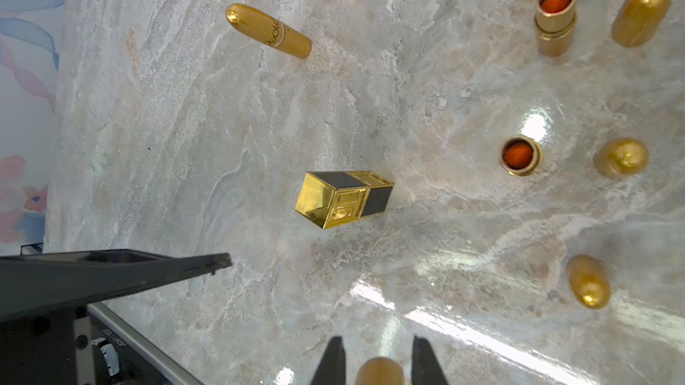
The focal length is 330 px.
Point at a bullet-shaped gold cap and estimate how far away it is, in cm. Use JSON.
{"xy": [252, 22], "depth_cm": 22.2}
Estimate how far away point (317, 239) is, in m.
0.273
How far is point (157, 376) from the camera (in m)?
0.367
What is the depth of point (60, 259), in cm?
13.4
